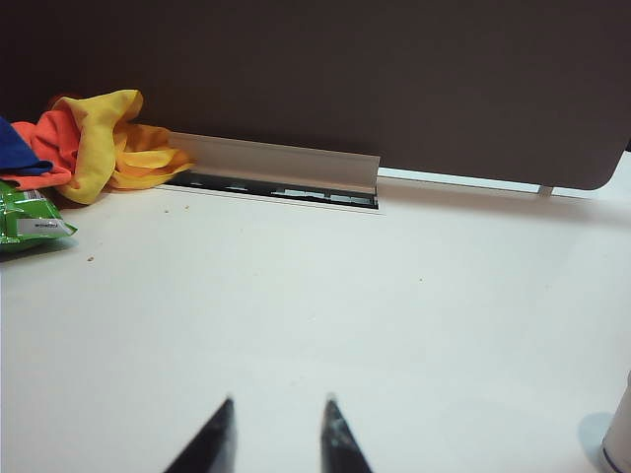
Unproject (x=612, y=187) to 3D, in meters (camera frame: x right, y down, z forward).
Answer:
(0.577, -0.100, 0.898)

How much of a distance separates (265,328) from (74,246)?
0.276m

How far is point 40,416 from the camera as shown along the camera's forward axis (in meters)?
0.349

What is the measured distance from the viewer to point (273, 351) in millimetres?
432

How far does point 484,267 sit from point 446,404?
0.833 ft

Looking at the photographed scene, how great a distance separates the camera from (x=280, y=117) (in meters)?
0.763

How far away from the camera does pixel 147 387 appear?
0.383 m

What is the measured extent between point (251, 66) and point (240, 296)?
404 millimetres

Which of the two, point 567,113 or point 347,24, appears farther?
point 567,113

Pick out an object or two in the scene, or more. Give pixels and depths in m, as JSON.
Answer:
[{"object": "green packet", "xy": [30, 222], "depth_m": 0.512}]

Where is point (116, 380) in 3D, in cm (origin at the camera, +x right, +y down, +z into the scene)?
(-17.8, 12.3, 38.6)

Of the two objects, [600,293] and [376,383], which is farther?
[600,293]

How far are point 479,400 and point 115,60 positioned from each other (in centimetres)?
71.5

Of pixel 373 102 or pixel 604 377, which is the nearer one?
pixel 604 377

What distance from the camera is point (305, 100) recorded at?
74.4 centimetres

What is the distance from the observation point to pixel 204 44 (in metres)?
0.704

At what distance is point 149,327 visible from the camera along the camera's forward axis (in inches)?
17.50

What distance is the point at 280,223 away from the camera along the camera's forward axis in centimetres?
65.1
